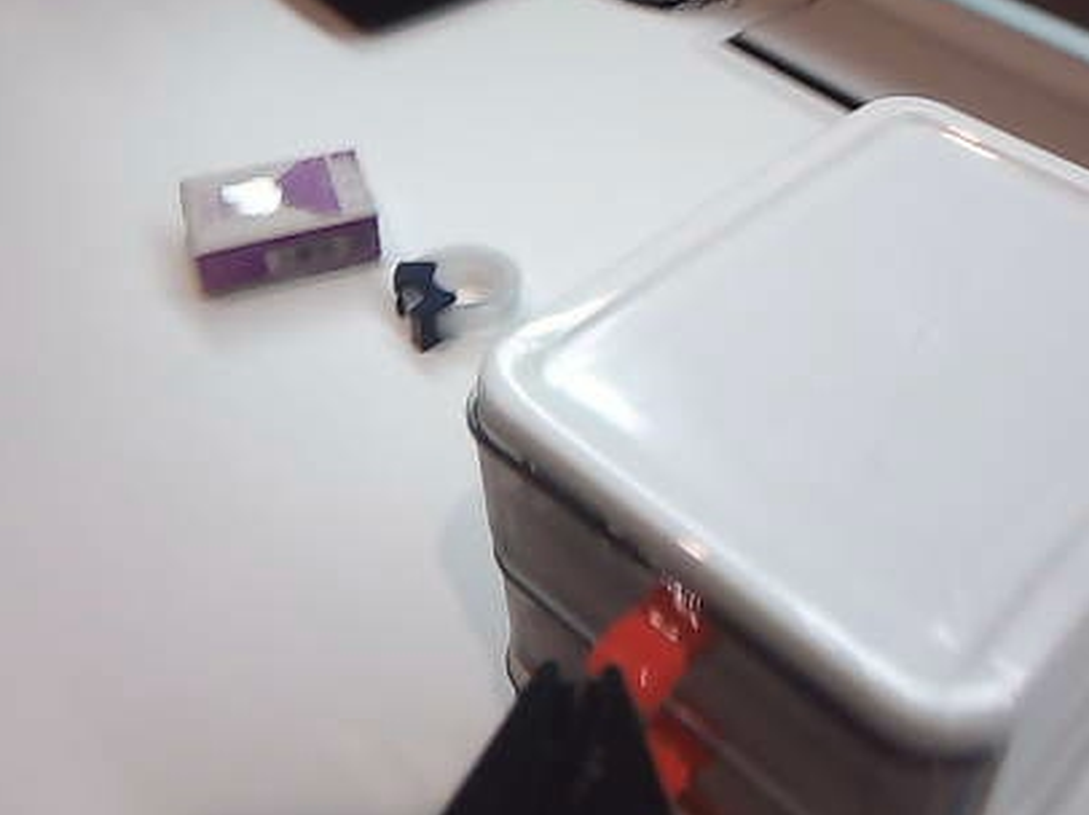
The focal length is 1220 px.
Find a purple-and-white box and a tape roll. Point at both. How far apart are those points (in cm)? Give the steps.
Purple-and-white box: at (272, 221), depth ≈ 54.1 cm
Tape roll: at (451, 288), depth ≈ 54.8 cm
Offset in the image plane ≈ 8.3 cm
Depth offset = 54.8 − 54.1 = 0.7 cm
Straight-line distance = √(offset in the image plane² + depth offset²) = √(8.3² + 0.7²) = 8.3 cm
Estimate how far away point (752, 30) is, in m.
0.77
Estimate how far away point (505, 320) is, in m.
0.53
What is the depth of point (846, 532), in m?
0.23
